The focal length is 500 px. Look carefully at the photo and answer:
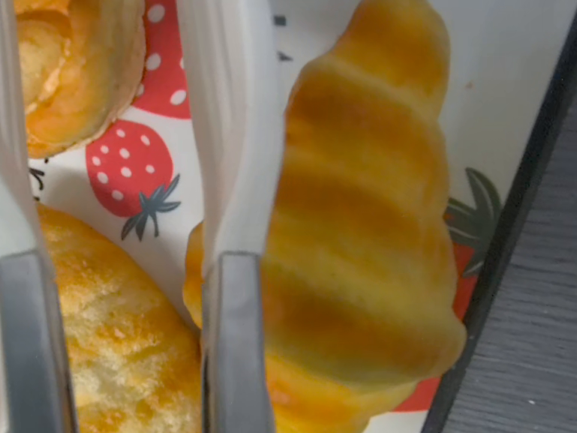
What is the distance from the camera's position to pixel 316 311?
135 mm

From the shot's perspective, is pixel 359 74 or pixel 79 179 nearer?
pixel 359 74

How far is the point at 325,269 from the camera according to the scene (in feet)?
0.446

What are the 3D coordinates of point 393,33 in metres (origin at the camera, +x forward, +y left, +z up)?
(0.159, -0.027, 0.047)

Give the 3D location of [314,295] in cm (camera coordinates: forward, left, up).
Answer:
(13.6, -0.5, -2.0)

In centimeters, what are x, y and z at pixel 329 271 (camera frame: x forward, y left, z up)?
(13.6, -0.9, -1.4)

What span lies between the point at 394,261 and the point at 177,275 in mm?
80

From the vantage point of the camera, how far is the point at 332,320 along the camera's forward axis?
0.444ft

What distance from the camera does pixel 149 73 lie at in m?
0.179

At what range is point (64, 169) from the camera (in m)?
0.180

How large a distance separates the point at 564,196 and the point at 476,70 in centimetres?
4.7

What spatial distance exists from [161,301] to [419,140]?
0.090m

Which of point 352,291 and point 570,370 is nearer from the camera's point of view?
point 352,291

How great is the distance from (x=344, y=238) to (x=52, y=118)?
86 mm

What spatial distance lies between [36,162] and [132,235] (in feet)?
0.151

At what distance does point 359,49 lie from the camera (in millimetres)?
158

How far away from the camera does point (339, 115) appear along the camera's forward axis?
14.8 cm

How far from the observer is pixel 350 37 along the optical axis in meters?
0.163

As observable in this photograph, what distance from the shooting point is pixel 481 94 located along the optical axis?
0.179 m

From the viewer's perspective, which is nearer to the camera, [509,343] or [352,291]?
[352,291]

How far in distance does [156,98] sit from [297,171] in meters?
0.067
